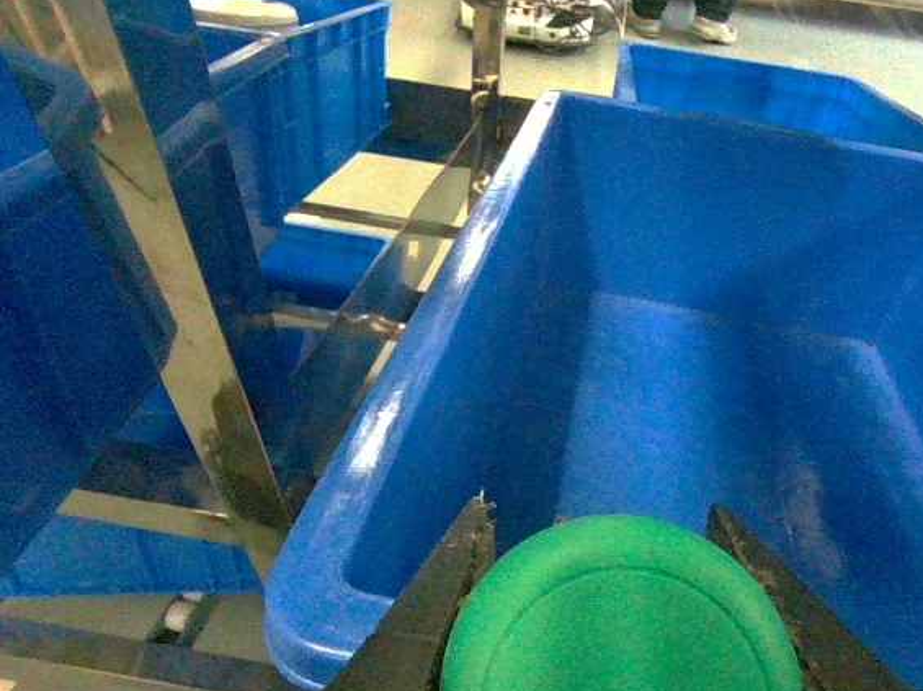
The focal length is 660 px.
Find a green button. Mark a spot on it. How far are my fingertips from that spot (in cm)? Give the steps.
Where the fingertips would meet: at (593, 520), depth: about 10.1 cm
Green button: at (619, 647), depth: about 6.7 cm
Ahead = object depth - fingertip depth = 6.7 - 10.1 = -3.4 cm
Right of the fingertips: about 0.0 cm
Down from the fingertips: about 0.6 cm
Total distance = sqrt(ahead^2 + right^2 + down^2) = sqrt((-3.4)^2 + 0.0^2 + 0.6^2) = 3.5 cm
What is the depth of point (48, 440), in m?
0.33
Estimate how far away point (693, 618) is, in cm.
6.8
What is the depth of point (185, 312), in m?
0.25
